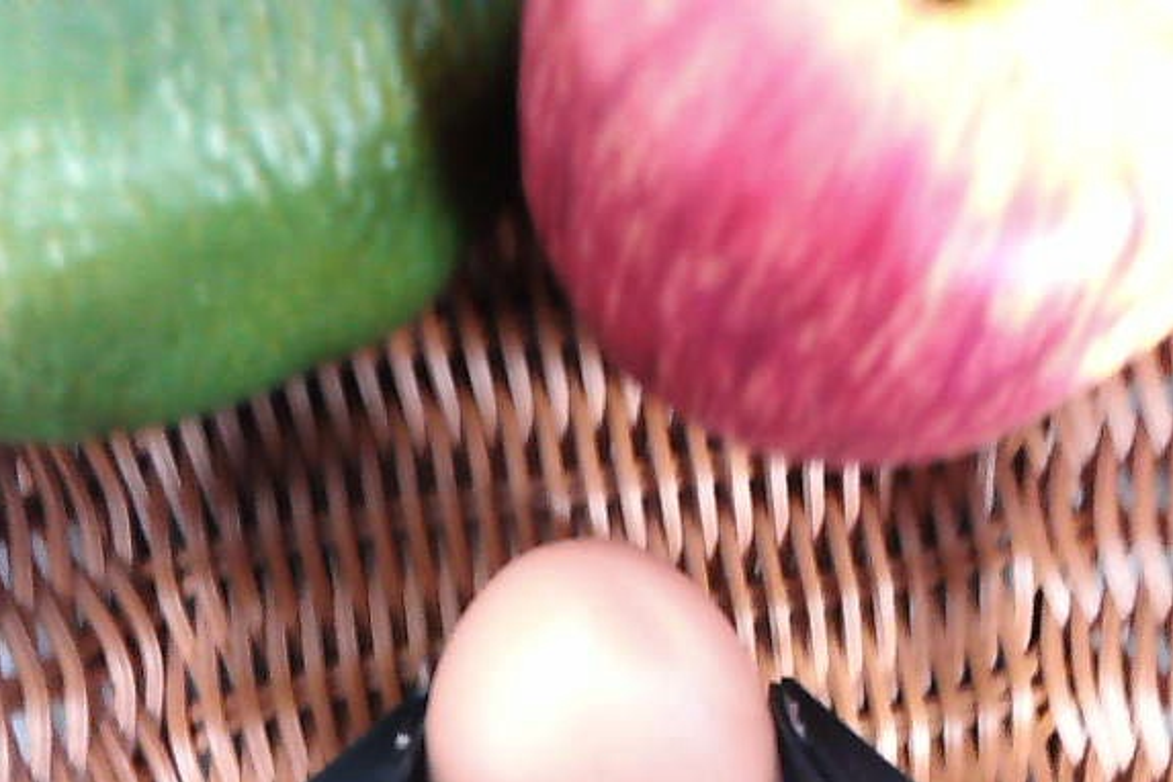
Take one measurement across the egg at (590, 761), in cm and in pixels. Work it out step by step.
Real size ≈ 4.0 cm
Edge pixels: (428, 761), (776, 761)
Size in the image = 776 − 428 = 348 px
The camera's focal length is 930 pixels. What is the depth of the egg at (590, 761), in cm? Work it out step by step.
Distance = focal length × real size ÷ size in the image = 930 × 4.0 ÷ 348 = 10.7 cm
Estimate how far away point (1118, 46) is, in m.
0.065
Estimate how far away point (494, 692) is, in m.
0.103
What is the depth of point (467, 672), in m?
0.106
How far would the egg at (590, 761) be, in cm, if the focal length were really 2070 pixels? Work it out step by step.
Distance = focal length × real size ÷ size in the image = 2070 × 4.0 ÷ 348 = 23.8 cm
